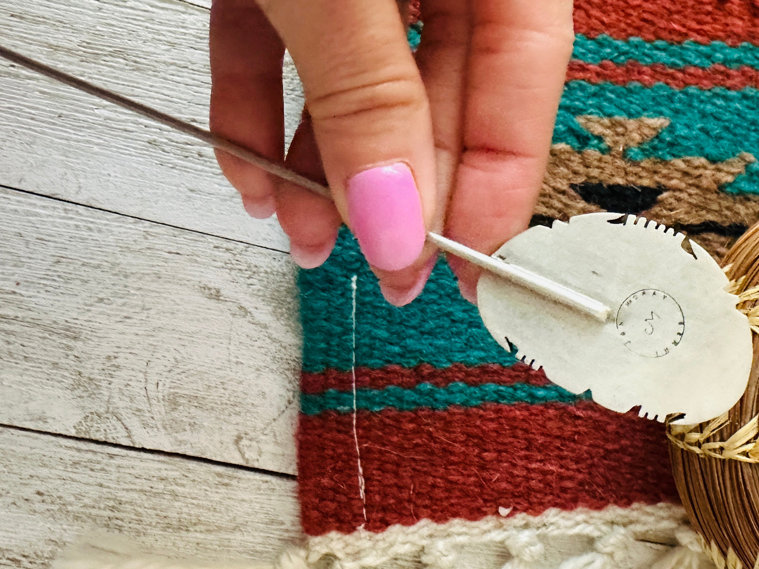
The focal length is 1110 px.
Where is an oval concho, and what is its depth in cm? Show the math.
Pixel: (642, 328)
Opposite edges: (497, 256), (748, 369)
Size in the image = √((748 - 497)² + (369 - 256)²) = 275 px
Physical size ≈ 4.6 cm
Distance from the camera = focal length × physical size / size in the image = 1110 × 4.6 / 275 = 18.6 cm
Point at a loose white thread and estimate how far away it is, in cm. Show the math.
Pixel: (354, 405)
Opposite edges: (352, 276), (361, 527)
Size in the image = √((361 - 352)² + (527 - 276)²) = 251 px
Physical size ≈ 5.3 cm
Distance from the camera = focal length × physical size / size in the image = 1110 × 5.3 / 251 = 23.4 cm
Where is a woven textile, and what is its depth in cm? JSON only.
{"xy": [640, 140], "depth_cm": 24.6}
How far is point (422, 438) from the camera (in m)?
0.236
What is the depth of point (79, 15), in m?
0.234
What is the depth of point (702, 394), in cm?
18.3
